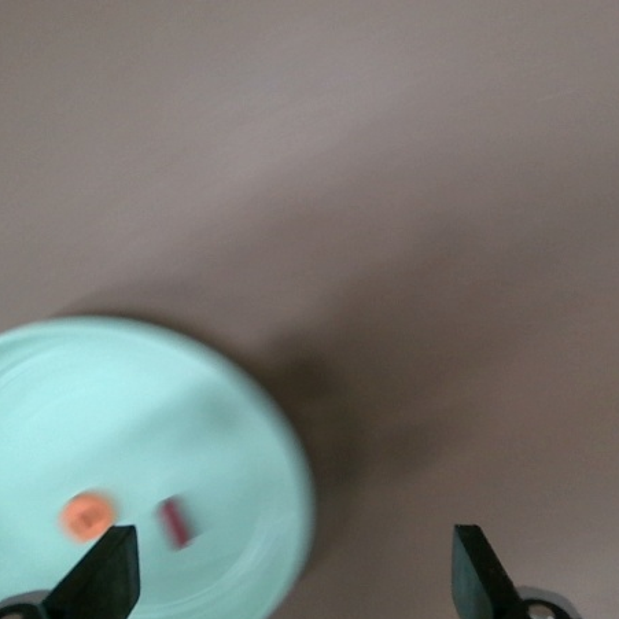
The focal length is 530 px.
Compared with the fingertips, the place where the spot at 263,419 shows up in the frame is higher.
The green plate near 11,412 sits 7.0in from the gripper's fingertips.
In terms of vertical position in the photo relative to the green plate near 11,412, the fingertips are further down.
